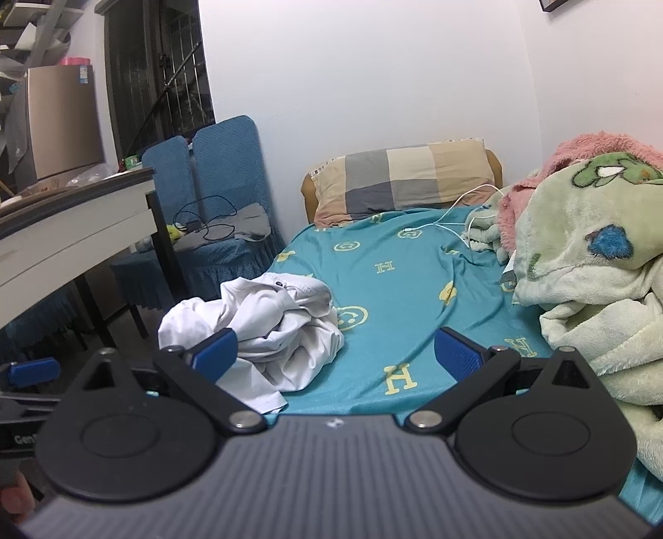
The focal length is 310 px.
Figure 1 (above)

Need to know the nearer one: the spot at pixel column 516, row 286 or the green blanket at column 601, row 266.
The green blanket at column 601, row 266
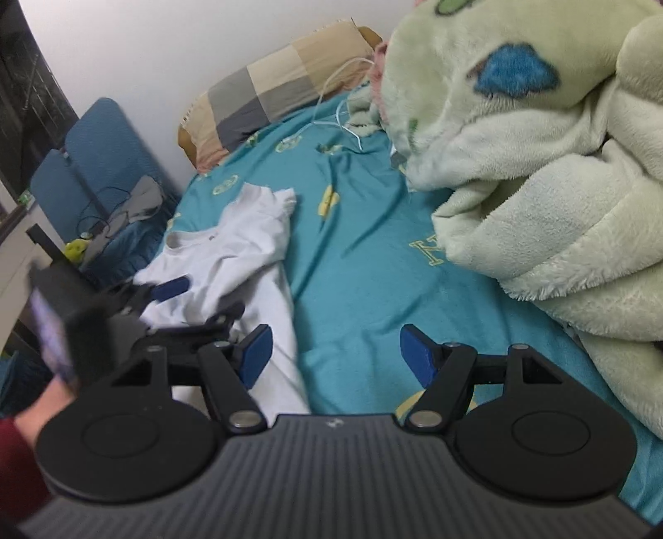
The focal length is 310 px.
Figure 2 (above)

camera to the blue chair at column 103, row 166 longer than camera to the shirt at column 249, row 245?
Yes
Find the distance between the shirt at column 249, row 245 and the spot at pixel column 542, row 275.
34.0 cm
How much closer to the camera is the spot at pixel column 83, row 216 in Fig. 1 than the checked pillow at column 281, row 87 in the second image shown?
29.1 cm
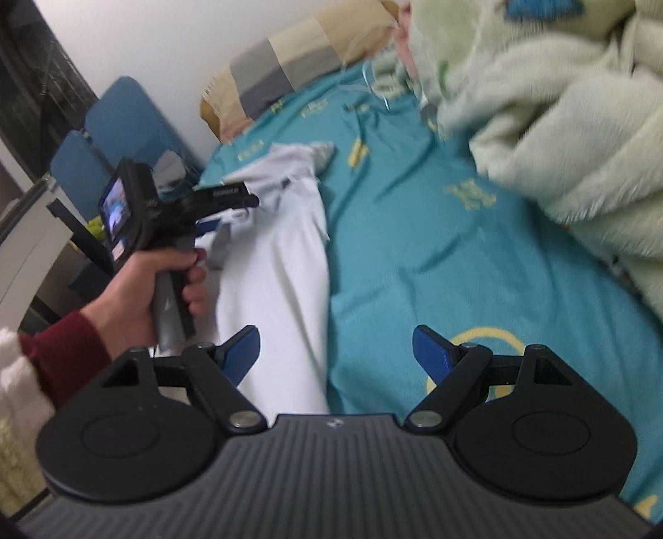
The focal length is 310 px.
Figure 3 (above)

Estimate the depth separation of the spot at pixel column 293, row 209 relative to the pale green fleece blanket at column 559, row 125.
22.8 cm
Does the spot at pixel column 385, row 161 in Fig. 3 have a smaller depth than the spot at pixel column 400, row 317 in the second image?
No
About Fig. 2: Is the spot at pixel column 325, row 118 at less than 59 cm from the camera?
No
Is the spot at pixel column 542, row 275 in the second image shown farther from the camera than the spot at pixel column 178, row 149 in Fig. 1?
No
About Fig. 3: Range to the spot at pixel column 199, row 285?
28.5 cm
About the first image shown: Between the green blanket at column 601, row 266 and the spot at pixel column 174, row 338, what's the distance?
48.9 cm
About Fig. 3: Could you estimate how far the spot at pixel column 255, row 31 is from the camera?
91.9 cm
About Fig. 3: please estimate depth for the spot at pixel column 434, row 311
21.7 cm
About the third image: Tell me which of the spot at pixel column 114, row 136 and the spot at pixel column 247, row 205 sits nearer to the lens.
The spot at pixel column 247, row 205
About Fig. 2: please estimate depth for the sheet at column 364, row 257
34.6 cm
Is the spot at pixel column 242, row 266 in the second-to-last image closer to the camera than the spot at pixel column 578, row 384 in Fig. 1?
No
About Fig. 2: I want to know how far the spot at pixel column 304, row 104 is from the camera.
84.6 cm
